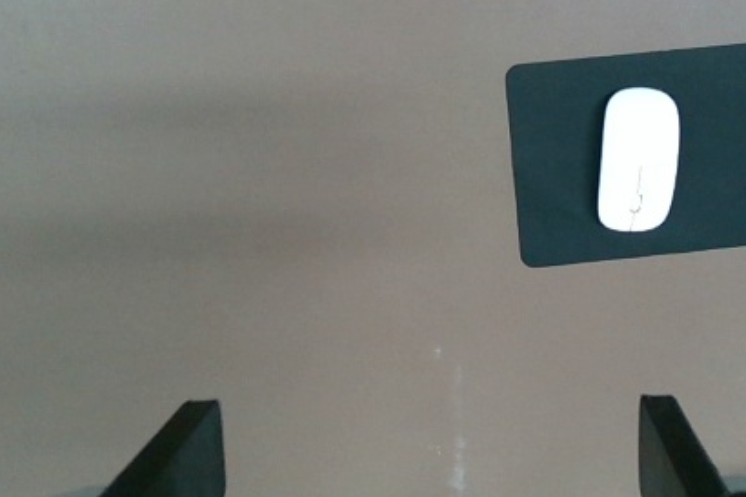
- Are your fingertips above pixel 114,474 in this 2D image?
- Yes
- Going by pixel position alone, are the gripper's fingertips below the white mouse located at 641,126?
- Yes
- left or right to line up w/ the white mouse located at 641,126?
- Right
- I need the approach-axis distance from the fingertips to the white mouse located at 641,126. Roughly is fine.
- 0.37 m
